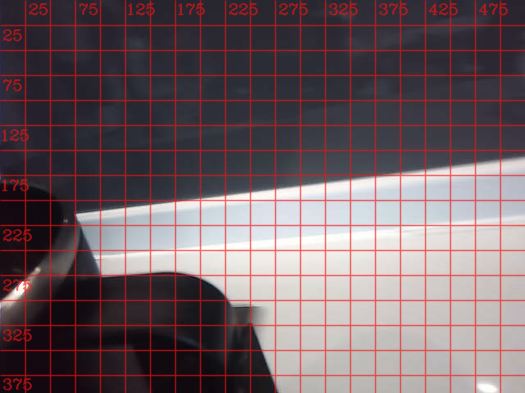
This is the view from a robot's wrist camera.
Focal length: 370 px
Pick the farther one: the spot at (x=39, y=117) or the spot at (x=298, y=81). the spot at (x=39, y=117)
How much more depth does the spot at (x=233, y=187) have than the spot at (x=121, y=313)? 33.1 cm
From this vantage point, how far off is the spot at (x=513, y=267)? 29.8 cm
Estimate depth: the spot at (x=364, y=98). 35.0 cm
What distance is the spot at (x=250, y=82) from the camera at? 35.9 cm
